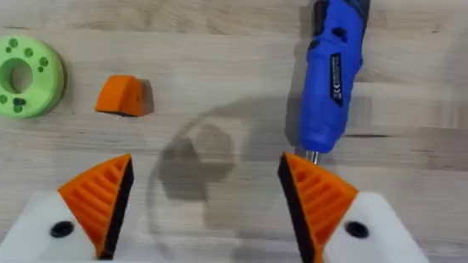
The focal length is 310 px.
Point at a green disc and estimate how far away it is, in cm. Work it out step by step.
Position in the image: (17, 50)
Opposite edges: (21, 35), (21, 117)
Span in pixels = 117 - 35 = 82 px
Physical span ~ 8.7 cm
Depth = focal length * physical span / span in pixels = 310 * 8.7 / 82 = 32.9 cm
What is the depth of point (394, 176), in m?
0.340
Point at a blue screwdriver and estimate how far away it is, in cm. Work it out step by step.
Position in the image: (339, 15)
Opposite edges: (306, 77), (352, 83)
Span in pixels = sqrt((352 - 306)**2 + (83 - 77)**2) = 46 px
Physical span ~ 4.3 cm
Depth = focal length * physical span / span in pixels = 310 * 4.3 / 46 = 29.0 cm
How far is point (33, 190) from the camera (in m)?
0.354
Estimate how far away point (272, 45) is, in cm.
33.8
